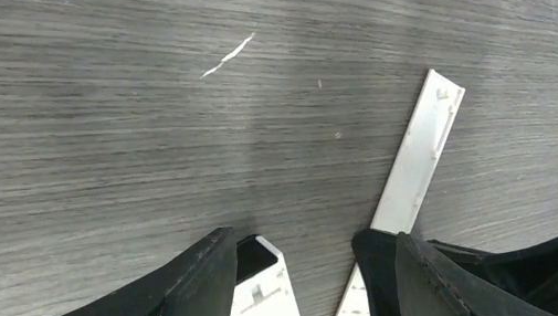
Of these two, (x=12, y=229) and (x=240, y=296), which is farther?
(x=240, y=296)

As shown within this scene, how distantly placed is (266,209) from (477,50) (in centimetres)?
14.1

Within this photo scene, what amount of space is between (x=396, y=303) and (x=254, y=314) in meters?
0.062

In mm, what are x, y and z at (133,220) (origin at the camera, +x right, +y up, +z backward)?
(-51, -22, -174)

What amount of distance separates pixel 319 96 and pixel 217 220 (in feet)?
0.217

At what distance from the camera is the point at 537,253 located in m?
0.143

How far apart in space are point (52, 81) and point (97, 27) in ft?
0.070

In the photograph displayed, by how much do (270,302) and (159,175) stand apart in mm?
64

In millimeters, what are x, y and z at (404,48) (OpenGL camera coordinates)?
(58, 51, -218)

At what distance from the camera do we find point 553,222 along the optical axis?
0.336 metres

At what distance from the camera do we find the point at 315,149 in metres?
0.207

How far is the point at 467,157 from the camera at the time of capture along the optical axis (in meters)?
0.263

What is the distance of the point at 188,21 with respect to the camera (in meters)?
0.167

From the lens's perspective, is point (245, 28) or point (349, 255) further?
point (349, 255)

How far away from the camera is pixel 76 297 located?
170mm

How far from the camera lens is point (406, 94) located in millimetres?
226

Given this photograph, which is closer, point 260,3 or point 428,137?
point 260,3

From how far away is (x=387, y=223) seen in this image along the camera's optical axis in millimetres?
242

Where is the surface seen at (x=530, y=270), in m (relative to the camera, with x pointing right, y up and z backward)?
(0.081, -0.036, -0.145)

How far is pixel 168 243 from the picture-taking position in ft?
0.600

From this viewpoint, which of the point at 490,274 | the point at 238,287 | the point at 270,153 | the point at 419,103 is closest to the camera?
the point at 490,274

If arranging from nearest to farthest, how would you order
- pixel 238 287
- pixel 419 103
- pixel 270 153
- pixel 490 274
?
pixel 490 274 → pixel 238 287 → pixel 270 153 → pixel 419 103

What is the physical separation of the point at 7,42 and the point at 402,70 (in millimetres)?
156
